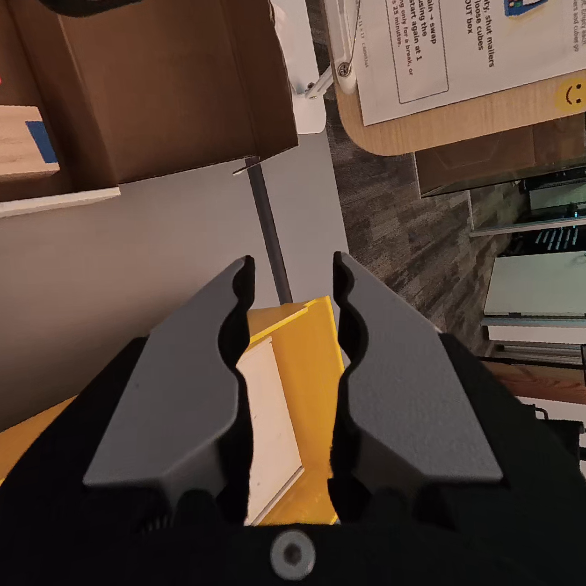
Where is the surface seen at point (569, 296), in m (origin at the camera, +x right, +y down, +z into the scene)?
(2.717, 0.041, 3.661)

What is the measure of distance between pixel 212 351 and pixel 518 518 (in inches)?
2.62

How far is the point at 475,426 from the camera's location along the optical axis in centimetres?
7.1

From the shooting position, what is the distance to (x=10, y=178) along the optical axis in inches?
9.10

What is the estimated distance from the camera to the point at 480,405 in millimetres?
75

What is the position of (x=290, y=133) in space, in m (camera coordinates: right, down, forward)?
(-0.002, -0.106, 0.250)

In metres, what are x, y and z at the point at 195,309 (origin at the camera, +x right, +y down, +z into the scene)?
(-0.027, 0.005, 0.105)

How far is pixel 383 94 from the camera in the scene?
0.328m

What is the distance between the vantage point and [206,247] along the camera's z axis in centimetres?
37.9

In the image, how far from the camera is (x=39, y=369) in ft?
0.879

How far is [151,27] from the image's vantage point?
24.9 centimetres

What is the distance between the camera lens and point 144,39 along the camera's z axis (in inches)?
9.79

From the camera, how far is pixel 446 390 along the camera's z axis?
79 millimetres

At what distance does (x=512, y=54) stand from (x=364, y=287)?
302 millimetres

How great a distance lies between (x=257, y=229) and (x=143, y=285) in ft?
0.507

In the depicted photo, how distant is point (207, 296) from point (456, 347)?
2.68 inches
